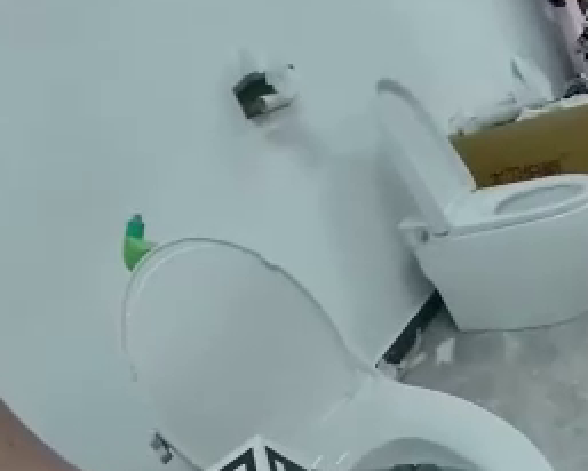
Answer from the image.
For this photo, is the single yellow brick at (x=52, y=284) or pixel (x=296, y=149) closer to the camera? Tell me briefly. I can't tell, because I don't see any single yellow brick.
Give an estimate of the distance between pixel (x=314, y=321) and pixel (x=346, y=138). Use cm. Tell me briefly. Roughly 83.0 centimeters.
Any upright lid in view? yep
